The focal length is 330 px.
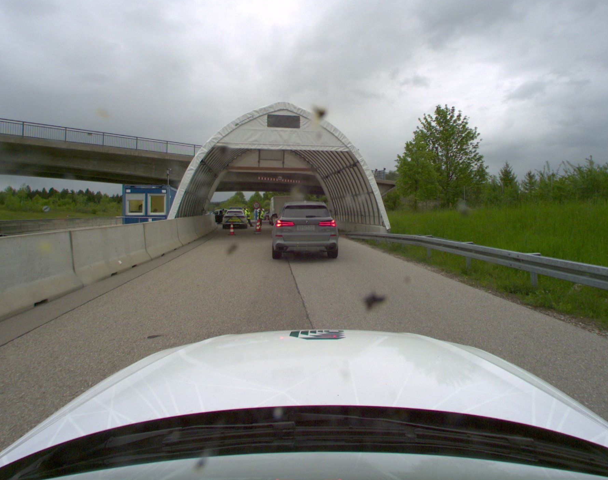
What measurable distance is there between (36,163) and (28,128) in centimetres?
295

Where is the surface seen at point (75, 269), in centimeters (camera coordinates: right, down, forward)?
(-455, 57, 685)

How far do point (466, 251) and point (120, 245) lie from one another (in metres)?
8.50

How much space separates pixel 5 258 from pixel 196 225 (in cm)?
1255

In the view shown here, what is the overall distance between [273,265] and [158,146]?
25.6m

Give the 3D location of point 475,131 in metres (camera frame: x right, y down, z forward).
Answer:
(16.66, -10.35, 30.77)

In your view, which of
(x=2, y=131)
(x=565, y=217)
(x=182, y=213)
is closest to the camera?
(x=565, y=217)

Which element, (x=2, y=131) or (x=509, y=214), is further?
(x=2, y=131)

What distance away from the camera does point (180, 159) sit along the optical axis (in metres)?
30.5

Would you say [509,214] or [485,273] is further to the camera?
[509,214]

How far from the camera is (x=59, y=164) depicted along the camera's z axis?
27.1 m

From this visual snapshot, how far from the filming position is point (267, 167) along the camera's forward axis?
25.7m

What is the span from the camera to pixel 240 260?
9.75 meters

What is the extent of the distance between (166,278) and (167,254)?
14.8ft

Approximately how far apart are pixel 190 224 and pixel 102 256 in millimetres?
8371

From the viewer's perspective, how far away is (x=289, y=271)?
8.11m

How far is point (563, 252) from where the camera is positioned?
7.41 metres

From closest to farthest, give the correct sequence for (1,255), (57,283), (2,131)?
(1,255), (57,283), (2,131)

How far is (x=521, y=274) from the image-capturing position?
7.12 m

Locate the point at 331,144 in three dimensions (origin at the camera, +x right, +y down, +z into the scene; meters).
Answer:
(1.37, -4.76, 16.22)

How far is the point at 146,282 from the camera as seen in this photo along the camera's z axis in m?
7.16

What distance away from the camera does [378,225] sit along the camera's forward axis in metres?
17.6
